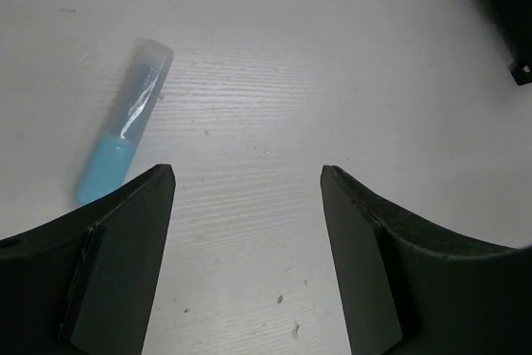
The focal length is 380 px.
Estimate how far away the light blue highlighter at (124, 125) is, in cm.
24.4
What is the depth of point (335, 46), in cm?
33.3
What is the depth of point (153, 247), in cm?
12.4
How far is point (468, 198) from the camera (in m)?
0.38
